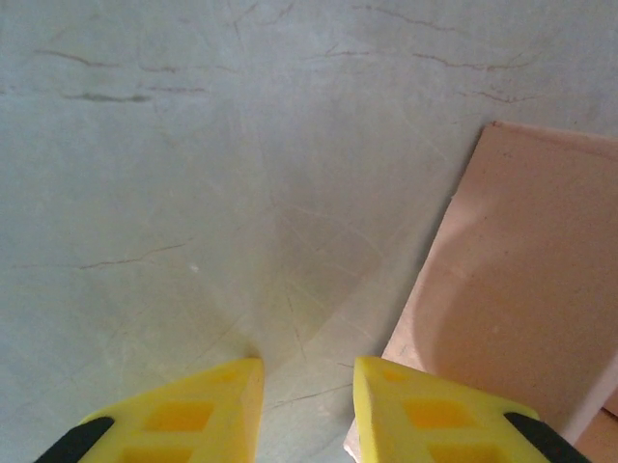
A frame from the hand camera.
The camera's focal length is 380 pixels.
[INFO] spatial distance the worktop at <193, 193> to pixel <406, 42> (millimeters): 44
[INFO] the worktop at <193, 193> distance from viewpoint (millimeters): 63
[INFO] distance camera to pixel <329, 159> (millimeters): 70
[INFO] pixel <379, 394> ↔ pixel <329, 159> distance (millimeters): 44
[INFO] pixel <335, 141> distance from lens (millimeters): 69
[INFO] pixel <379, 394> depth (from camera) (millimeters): 70
